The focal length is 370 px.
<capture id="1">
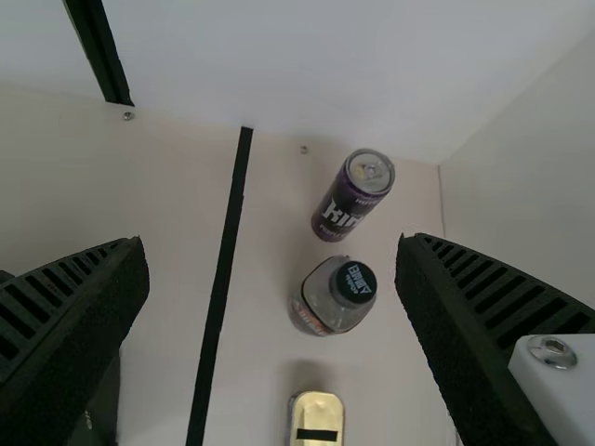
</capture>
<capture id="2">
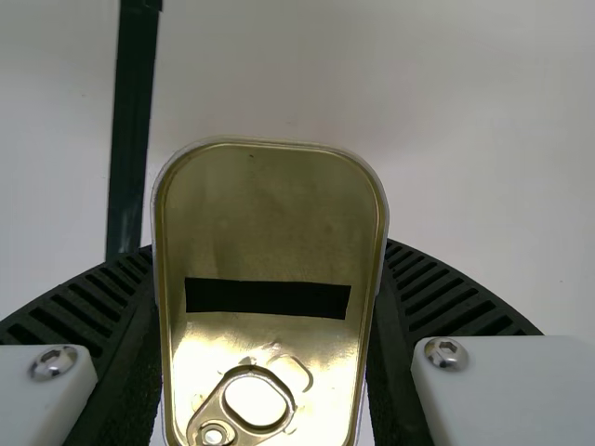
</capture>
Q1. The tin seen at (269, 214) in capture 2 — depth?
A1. About 0.090m.

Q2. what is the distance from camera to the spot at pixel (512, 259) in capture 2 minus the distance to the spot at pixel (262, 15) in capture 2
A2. About 0.034m.

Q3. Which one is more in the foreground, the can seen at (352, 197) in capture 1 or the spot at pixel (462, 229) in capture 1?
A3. The can seen at (352, 197) in capture 1.

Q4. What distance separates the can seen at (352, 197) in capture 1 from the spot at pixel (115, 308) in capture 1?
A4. About 0.312m.

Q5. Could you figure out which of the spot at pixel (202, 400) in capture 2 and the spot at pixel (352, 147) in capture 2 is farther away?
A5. The spot at pixel (352, 147) in capture 2.

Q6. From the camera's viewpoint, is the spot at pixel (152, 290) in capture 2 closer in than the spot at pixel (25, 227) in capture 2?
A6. Yep.

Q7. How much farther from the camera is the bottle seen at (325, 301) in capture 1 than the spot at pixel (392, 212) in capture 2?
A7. 0.136m.

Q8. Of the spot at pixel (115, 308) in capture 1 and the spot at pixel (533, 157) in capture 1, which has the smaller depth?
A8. The spot at pixel (115, 308) in capture 1.

